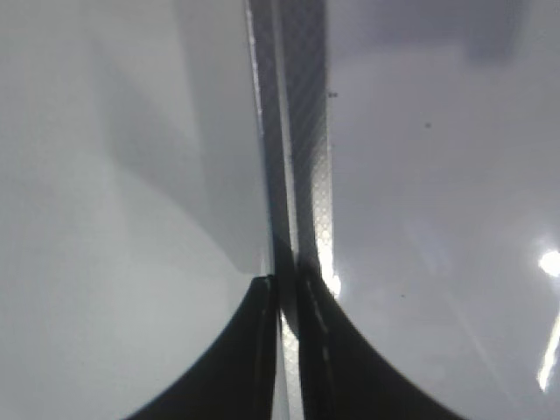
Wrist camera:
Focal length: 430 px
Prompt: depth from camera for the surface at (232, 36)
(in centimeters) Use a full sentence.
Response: From where the picture was taken, the surface at (232, 36) is about 12 centimetres away.

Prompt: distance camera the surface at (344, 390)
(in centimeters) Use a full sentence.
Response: The surface at (344, 390) appears at a camera distance of 7 centimetres.

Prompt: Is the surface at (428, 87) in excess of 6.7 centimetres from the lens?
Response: yes

